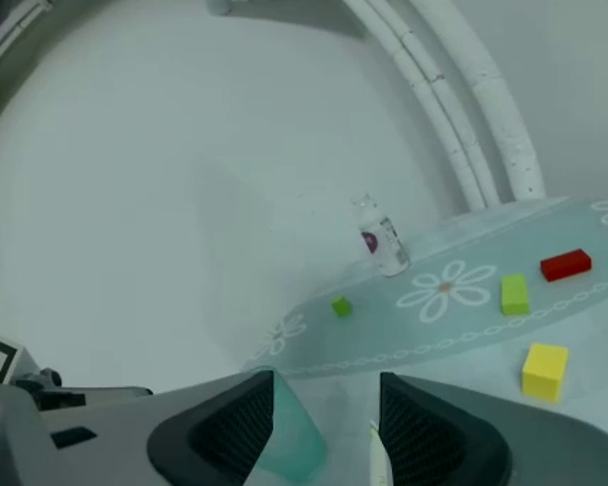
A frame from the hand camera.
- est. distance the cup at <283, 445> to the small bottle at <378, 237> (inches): 15.0
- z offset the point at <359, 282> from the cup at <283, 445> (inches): 15.0
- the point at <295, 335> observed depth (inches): 17.1
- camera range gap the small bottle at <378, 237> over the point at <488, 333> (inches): 9.9
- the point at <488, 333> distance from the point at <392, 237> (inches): 10.8
